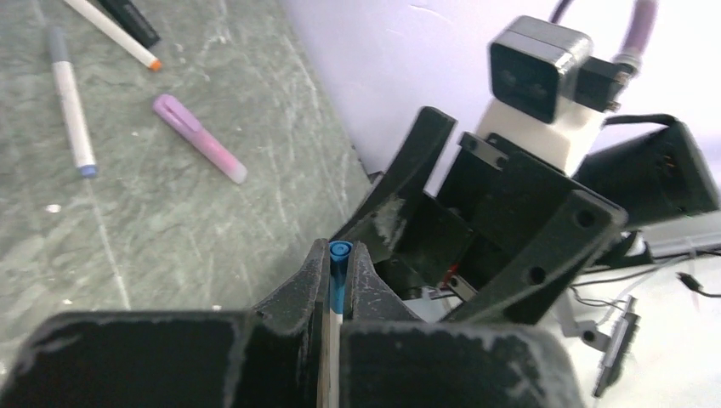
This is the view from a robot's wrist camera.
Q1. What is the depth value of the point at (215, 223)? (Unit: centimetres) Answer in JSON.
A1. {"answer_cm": 38.5}

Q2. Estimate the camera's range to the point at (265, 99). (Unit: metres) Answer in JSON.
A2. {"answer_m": 0.513}

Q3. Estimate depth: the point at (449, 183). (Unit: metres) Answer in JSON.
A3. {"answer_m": 0.228}

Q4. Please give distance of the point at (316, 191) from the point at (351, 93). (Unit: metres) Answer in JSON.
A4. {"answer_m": 0.258}

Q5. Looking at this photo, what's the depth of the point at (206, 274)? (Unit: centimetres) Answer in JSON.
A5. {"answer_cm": 35.8}

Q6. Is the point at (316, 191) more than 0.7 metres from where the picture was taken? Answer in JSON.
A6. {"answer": false}

